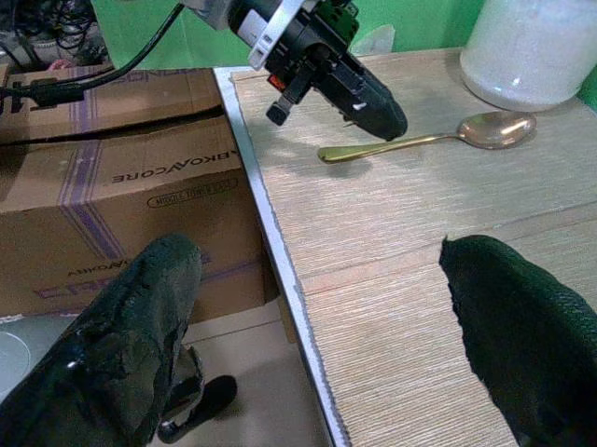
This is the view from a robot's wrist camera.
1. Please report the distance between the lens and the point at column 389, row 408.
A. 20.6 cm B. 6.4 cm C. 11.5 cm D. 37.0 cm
A.
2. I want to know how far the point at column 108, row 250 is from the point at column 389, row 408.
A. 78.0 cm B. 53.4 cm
B.
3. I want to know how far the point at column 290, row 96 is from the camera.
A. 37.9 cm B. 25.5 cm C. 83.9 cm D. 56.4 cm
B.
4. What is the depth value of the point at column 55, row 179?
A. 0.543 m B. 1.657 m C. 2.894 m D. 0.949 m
A.
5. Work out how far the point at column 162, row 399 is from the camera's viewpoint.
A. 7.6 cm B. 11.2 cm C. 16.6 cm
A.
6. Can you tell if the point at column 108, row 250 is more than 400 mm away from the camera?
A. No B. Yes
B.
